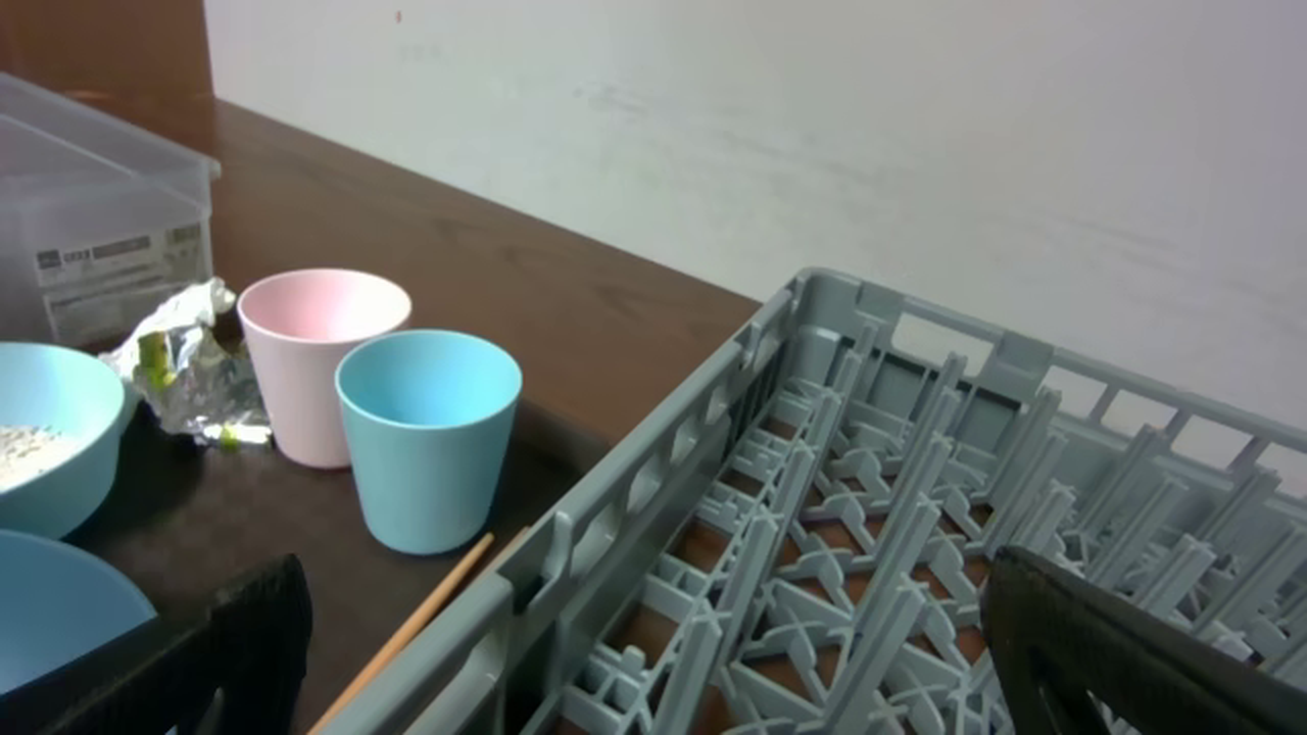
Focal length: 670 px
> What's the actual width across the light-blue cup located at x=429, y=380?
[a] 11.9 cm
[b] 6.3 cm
[b]
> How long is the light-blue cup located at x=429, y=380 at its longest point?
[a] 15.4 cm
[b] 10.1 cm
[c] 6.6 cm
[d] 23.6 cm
[b]
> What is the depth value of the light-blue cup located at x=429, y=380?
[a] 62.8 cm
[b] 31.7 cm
[b]
